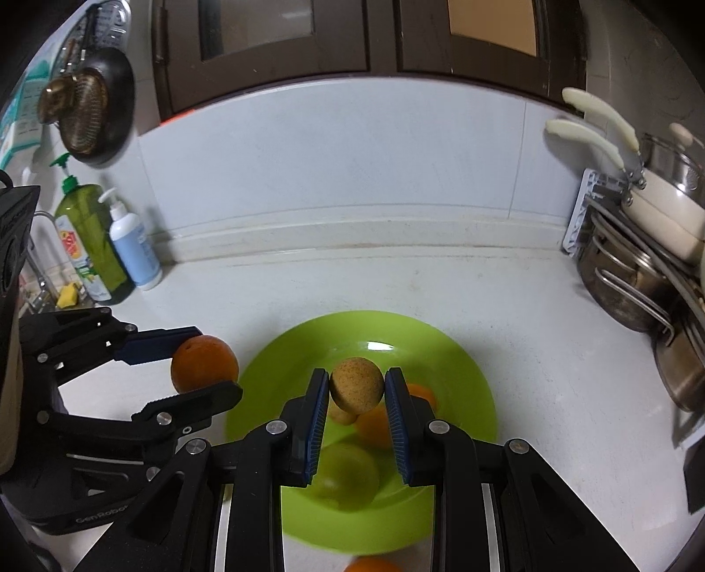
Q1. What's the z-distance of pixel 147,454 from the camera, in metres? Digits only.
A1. 0.069

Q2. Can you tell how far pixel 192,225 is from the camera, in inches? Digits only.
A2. 15.3

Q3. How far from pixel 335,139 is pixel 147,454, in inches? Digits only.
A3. 14.5

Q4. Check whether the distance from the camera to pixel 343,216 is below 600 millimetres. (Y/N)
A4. Y.

